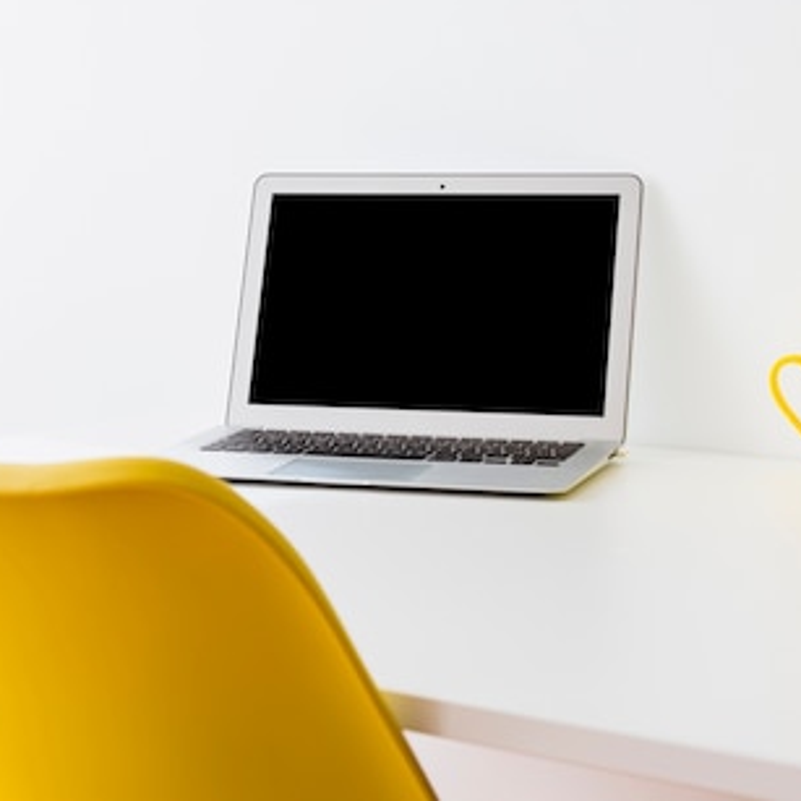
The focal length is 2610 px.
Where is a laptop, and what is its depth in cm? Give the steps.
Position in the image: (434, 332)
Endpoints: (173, 447), (632, 290)
Size in pixels = sqrt((632 - 173)**2 + (447 - 290)**2) = 485 px
Physical size ~ 37.1 cm
Depth = focal length * physical size / size in pixels = 2610 * 37.1 / 485 = 199.7 cm
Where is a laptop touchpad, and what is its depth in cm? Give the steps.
Position in the image: (348, 470)
Endpoints: (272, 470), (423, 470)
Size in pixels = 423 - 272 = 151 px
Physical size ~ 10.8 cm
Depth = focal length * physical size / size in pixels = 2610 * 10.8 / 151 = 186.7 cm
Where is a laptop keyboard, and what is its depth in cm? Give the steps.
Position in the image: (400, 447)
Endpoints: (204, 447), (583, 447)
Size in pixels = 583 - 204 = 379 px
Physical size ~ 27.6 cm
Depth = focal length * physical size / size in pixels = 2610 * 27.6 / 379 = 190.1 cm
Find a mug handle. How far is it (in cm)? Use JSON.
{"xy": [784, 400], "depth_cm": 191.7}
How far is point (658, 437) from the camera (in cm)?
200.1
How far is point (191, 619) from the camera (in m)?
1.354
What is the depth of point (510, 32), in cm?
205.4
